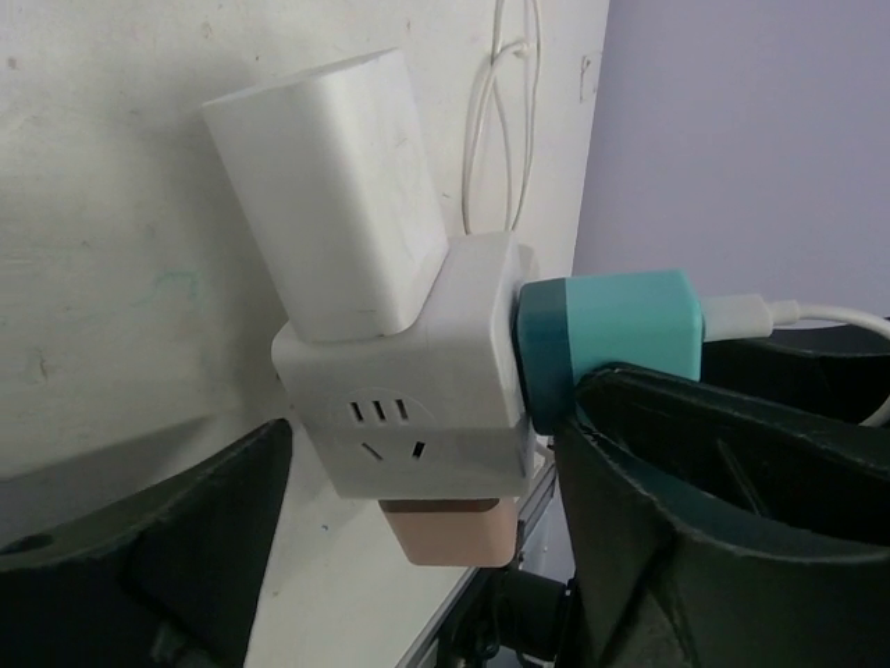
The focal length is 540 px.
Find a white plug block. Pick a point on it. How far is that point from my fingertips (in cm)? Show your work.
Where the fingertips would meet: at (424, 428), depth ≈ 14.8 cm
White plug block: at (334, 196), depth ≈ 10.6 cm
Forward = object depth − fingertip depth = 10.6 − 14.8 = -4.2 cm
Right of the fingertips ≈ -1.5 cm
Down from the fingertips ≈ -5.2 cm
Total distance = √(forward² + right² + down²) = √((-4.2)² + (-1.5)² + (-5.2)²) = 6.9 cm
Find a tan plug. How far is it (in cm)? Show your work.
Location: (452, 528)
Opposite edges: (396, 535), (517, 532)
Size in the image = √((517 − 396)² + (535 − 532)²) = 121 px
Actual size ≈ 4.1 cm
Depth = focal length × actual size ÷ size in the image = 540 × 4.1 ÷ 121 = 18.3 cm
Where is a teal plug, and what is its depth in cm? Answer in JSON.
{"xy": [612, 341], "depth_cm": 13.3}
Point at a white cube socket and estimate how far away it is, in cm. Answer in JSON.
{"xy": [405, 404], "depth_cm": 13.3}
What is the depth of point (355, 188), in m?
0.107
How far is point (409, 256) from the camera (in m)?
0.125
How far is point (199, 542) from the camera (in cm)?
9.4
